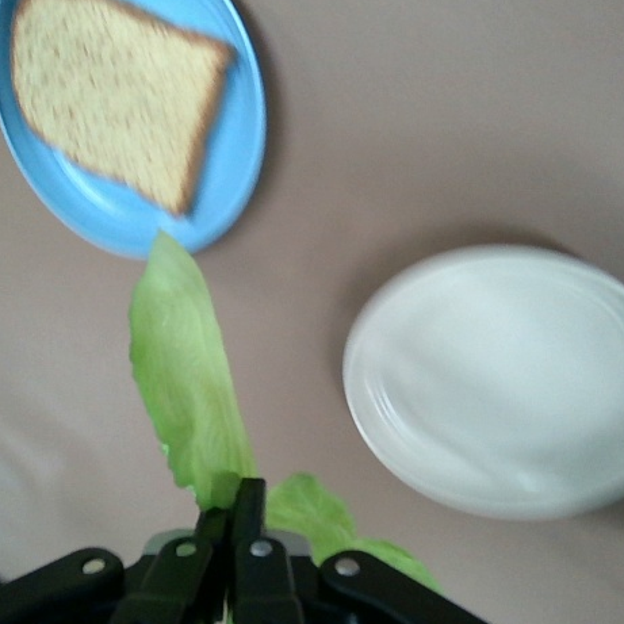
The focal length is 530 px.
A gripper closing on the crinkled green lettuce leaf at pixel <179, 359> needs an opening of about 2.7 centimeters.
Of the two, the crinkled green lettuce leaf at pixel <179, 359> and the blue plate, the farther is the blue plate.
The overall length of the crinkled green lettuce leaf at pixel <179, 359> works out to 7.5 centimeters.
